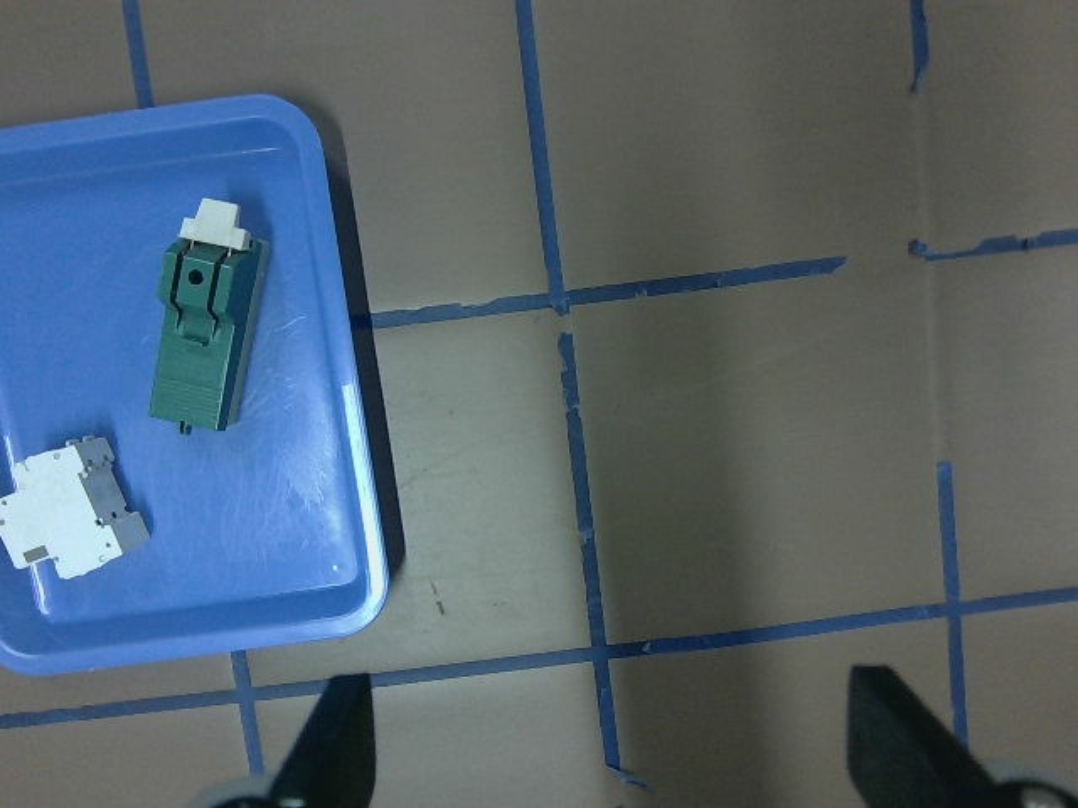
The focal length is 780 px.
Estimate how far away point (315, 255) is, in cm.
47.3
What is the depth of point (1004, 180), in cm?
49.7
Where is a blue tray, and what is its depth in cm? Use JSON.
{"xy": [263, 554], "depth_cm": 51.3}
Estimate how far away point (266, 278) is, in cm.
49.3
